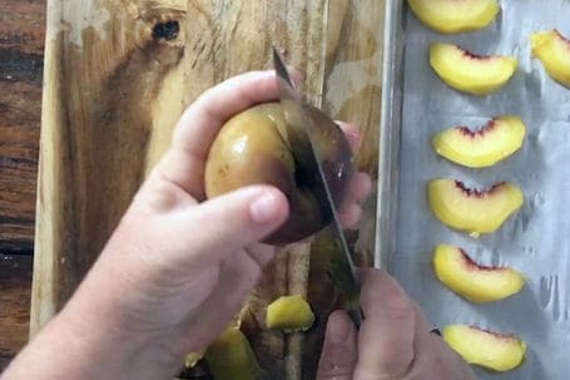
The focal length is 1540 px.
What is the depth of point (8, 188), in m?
1.024
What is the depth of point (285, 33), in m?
1.004
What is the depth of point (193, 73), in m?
1.004
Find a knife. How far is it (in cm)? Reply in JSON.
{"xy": [323, 196], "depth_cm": 85.4}
